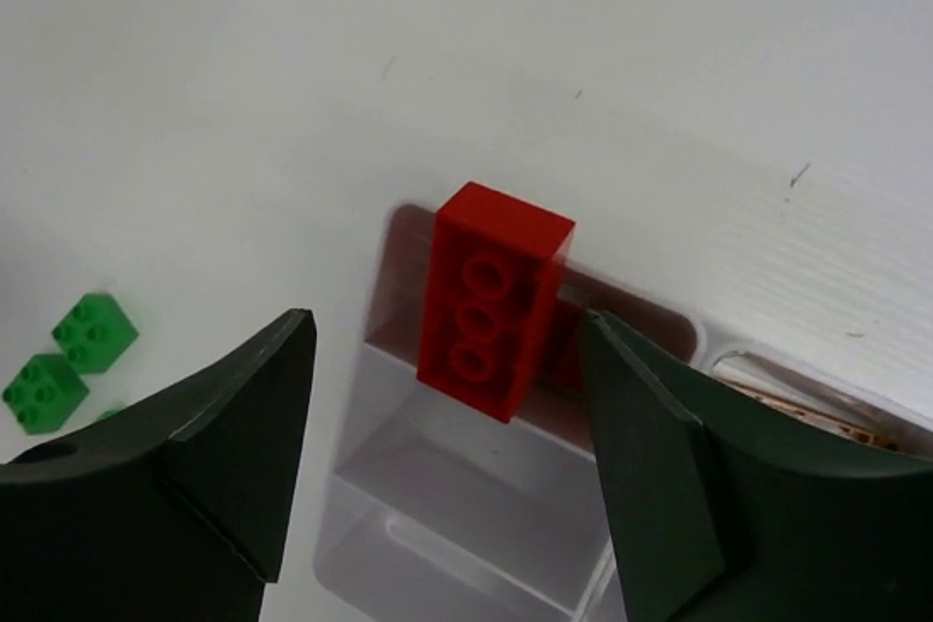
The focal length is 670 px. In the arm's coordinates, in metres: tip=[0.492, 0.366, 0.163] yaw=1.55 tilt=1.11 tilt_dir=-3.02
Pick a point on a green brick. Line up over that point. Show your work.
Green brick: pixel (96, 333)
Spot straight below the gripper: (485, 334)
Error right in the image ≈ -0.242 m
Error up in the image ≈ 0.014 m
Image right, in the arm's axes = (cos(yaw), sin(yaw)) = (cos(1.55), sin(1.55)) = (0.021, 1.000)
Image up, in the arm's axes = (-sin(yaw), cos(yaw)) = (-1.000, 0.021)
Move = error right × image right + error up × image up = -0.242 × (0.021, 1.000) + 0.014 × (-1.000, 0.021) = (-0.019, -0.242) m
Target = tip + move = (0.492, 0.366) + (-0.019, -0.242) = (0.473, 0.124) m
Length of the move = √((-0.019)² + (-0.242)²) = 0.243 m
Lined up before the move (within 0.02 m)? 0.243 ≥ 0.02, so no
